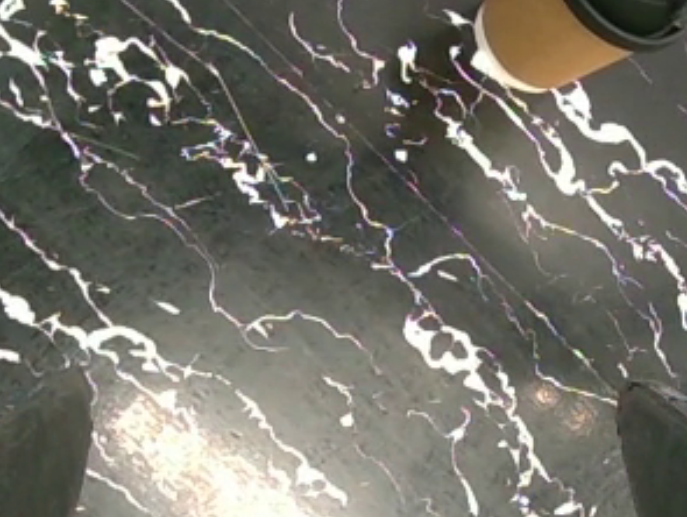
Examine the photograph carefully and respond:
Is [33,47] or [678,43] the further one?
[678,43]

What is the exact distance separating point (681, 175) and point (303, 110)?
0.238 metres

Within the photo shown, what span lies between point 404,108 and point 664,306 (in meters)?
0.186

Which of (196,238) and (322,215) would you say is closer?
(196,238)

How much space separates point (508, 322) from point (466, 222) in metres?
0.056

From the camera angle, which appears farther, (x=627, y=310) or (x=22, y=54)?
(x=627, y=310)

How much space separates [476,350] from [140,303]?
0.544ft

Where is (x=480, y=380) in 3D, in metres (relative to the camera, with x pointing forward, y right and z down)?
(0.447, 0.068, 0.061)

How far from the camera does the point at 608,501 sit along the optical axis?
460 millimetres

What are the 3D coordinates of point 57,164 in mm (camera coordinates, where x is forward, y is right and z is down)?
(392, -122, -40)

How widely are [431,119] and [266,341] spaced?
0.150m

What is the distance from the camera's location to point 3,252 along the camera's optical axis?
1.229 ft

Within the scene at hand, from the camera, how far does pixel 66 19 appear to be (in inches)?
16.09

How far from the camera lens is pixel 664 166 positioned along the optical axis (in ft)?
1.739

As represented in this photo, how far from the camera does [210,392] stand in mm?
394

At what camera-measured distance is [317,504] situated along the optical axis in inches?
15.76

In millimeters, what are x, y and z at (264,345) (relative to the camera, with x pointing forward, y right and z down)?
(408, -35, 39)

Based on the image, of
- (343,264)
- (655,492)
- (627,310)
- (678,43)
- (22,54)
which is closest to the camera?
(655,492)

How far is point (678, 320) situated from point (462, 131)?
6.51 inches

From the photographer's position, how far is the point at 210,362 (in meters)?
0.397

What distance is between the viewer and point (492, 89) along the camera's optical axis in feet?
1.617

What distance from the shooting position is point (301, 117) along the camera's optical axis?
1.456 feet

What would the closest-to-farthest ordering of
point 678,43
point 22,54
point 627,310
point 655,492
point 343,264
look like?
point 655,492 < point 22,54 < point 343,264 < point 627,310 < point 678,43
